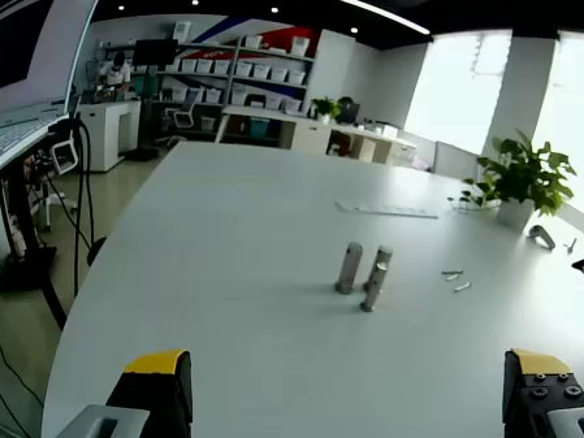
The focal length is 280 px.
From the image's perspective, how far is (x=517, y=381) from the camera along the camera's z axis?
0.061 meters

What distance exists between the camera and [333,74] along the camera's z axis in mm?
4782

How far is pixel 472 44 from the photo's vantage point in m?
2.626

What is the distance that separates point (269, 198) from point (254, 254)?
22.3cm

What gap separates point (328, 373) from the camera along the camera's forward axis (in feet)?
0.731

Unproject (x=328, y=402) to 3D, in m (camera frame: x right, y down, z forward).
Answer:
(0.025, 0.154, 0.194)

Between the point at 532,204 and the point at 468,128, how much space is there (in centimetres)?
273.0

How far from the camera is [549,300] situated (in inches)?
14.02

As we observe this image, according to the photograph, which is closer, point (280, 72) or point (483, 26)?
point (483, 26)

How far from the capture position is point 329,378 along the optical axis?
0.217m

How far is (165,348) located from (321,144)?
9.536ft

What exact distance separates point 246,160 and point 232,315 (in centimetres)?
65.0

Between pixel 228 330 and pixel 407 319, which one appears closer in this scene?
pixel 228 330

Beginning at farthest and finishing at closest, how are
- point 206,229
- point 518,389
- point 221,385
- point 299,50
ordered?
point 299,50
point 206,229
point 221,385
point 518,389

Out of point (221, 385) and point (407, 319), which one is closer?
point (221, 385)

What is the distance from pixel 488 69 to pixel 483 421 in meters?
3.787

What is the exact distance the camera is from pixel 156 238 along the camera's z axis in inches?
15.04

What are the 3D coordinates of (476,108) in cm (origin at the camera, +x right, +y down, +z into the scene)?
(221.5, -144.3, 267.8)

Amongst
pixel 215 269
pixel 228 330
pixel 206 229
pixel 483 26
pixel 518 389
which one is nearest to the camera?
pixel 518 389

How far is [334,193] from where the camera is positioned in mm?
698

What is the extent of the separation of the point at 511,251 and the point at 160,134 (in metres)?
4.853

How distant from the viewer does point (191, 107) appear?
415.2cm

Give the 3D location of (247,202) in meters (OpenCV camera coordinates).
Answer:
(-0.090, -0.034, 0.553)
